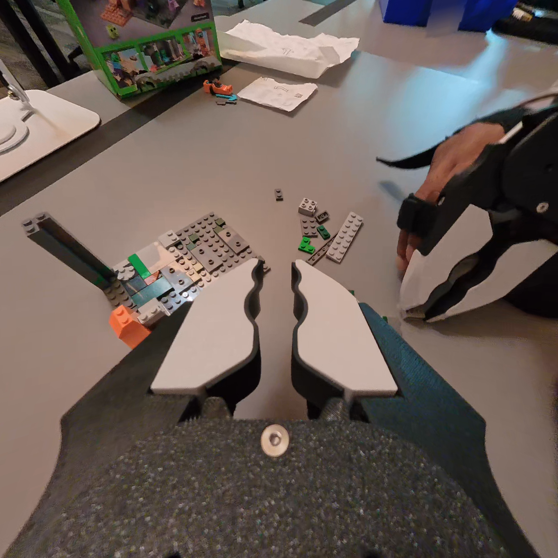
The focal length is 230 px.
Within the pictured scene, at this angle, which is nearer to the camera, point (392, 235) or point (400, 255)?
point (400, 255)

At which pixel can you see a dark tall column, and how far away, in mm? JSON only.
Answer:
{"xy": [60, 250], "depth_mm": 165}

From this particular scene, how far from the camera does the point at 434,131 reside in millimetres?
349

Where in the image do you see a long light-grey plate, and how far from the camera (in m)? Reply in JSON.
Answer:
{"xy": [344, 237], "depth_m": 0.244}

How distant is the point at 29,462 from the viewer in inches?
6.05

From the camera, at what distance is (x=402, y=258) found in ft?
0.735

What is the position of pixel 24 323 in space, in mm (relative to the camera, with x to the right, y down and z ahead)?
(-214, 37, 196)

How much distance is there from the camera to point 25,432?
161 mm

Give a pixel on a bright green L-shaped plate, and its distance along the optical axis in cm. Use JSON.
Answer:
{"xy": [306, 244], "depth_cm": 24.1}

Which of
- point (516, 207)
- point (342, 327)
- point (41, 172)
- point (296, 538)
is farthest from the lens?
point (41, 172)

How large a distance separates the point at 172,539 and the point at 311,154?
353 mm

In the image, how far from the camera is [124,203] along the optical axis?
263 millimetres

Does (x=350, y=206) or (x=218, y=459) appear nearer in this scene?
(x=218, y=459)

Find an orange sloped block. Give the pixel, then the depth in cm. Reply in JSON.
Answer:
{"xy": [128, 327], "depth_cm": 16.5}

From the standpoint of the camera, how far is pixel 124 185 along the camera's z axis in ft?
0.908

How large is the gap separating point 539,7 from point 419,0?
469mm

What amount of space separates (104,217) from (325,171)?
0.262 metres

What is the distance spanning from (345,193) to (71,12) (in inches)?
16.19

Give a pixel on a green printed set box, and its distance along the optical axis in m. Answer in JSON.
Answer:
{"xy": [151, 45], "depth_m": 0.345}

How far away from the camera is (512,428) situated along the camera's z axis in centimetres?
17.1

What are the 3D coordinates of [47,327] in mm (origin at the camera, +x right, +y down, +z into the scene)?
(-193, 41, 196)

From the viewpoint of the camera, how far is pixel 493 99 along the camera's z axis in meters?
0.401

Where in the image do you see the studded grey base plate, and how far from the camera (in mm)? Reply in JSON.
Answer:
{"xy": [199, 256], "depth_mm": 226}
